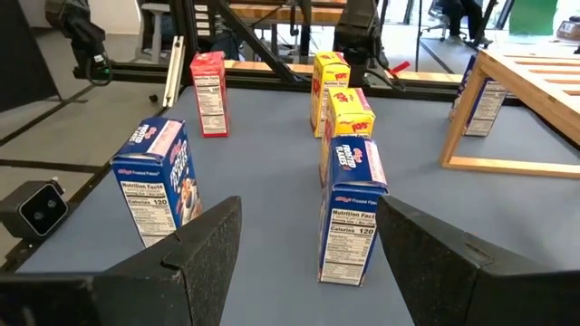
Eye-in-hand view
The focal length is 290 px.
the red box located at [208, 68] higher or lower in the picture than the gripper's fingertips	higher
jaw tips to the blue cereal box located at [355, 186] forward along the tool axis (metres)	0.095
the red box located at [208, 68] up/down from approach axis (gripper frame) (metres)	up by 0.033
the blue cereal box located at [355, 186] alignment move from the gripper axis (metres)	right by 0.038, down by 0.036
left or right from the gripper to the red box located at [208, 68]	left
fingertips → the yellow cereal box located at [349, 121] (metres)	0.217
